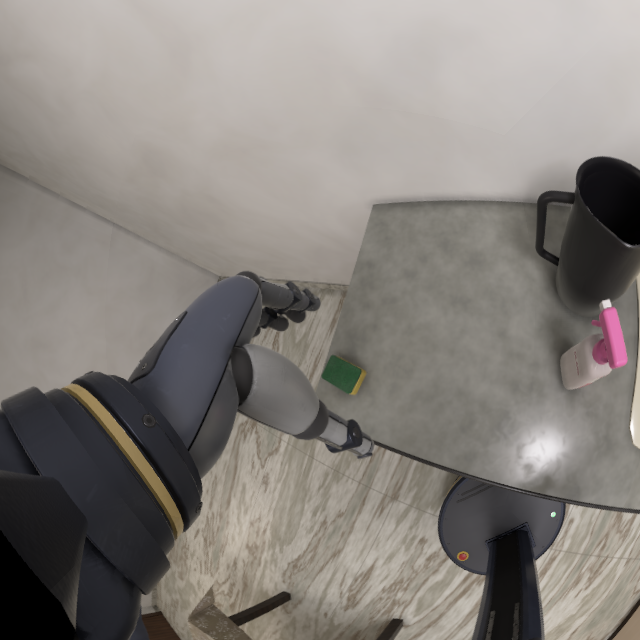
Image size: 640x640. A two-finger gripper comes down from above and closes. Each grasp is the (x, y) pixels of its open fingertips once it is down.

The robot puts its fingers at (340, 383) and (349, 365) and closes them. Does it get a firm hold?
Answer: No

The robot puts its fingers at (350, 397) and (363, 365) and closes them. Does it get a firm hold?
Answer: Yes

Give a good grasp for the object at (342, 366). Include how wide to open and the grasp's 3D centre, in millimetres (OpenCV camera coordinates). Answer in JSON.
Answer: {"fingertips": [[338, 390], [353, 359]], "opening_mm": 84, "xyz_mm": [63, 133, 650]}

